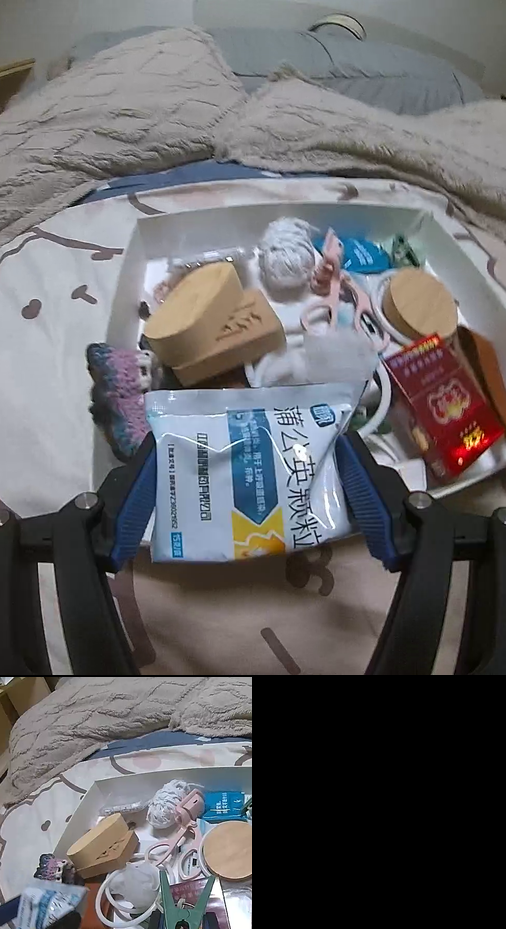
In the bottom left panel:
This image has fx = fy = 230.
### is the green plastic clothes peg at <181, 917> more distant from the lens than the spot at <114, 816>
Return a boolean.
false

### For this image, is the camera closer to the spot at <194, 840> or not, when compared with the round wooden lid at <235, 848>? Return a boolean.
false

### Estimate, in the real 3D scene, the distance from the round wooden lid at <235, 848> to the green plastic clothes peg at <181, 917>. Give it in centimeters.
roughly 14.2 cm

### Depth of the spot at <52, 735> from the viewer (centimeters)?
roughly 56.9 cm

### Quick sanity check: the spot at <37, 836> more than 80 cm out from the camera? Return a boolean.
false

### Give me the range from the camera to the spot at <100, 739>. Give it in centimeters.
roughly 59.8 cm

